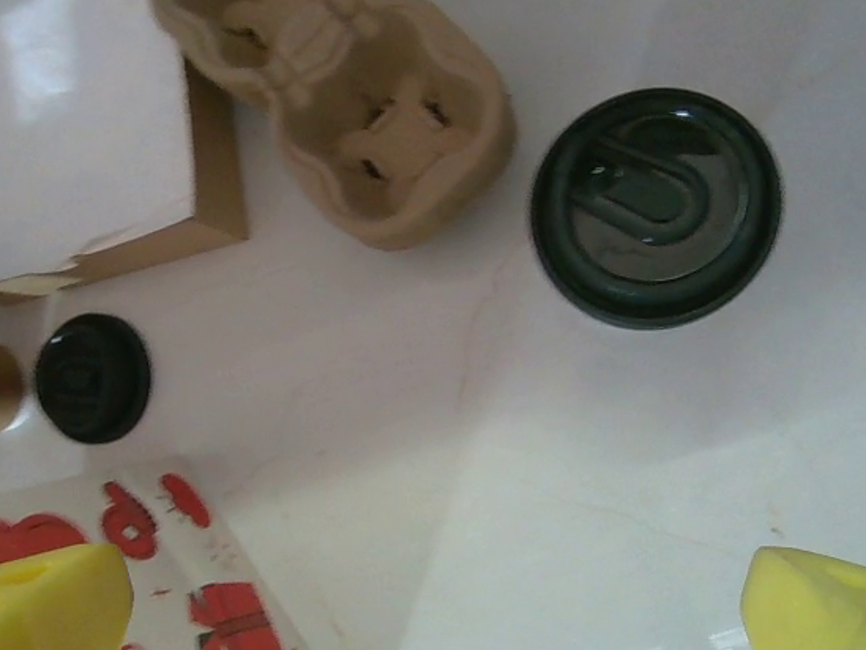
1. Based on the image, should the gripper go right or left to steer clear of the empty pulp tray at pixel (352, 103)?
right
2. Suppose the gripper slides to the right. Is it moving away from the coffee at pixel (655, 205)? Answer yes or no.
No
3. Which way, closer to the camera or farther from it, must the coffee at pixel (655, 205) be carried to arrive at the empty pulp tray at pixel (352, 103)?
farther
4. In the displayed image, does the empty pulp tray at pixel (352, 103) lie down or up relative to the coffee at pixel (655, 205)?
up
